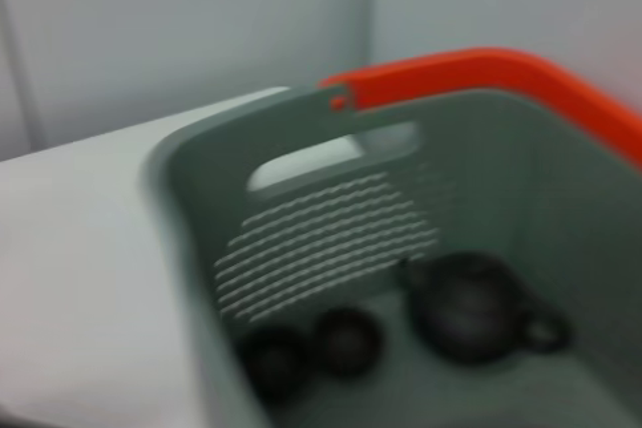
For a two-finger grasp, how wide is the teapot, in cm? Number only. 9.1
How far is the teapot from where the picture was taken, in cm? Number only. 51.2
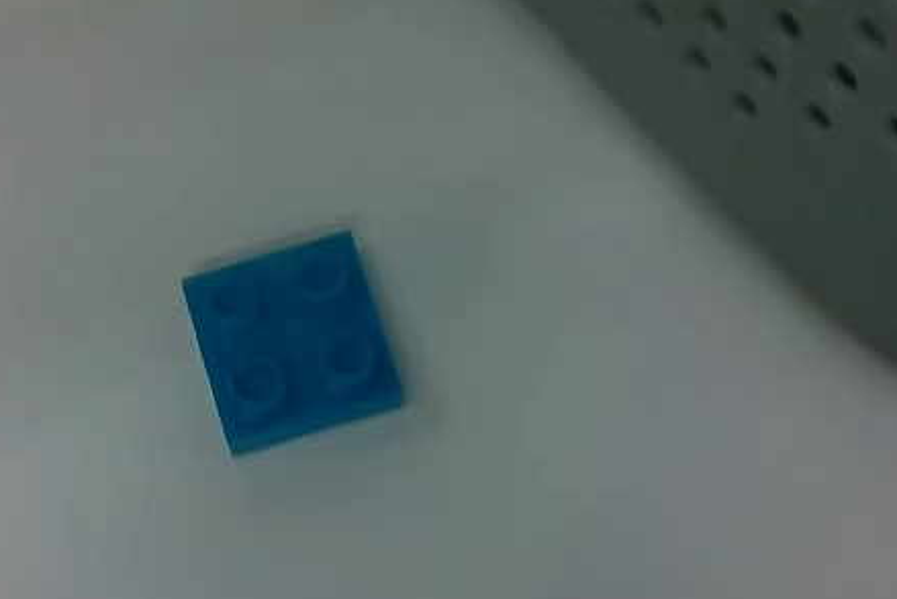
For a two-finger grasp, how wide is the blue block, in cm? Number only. 3.1
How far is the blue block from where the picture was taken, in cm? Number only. 21.4
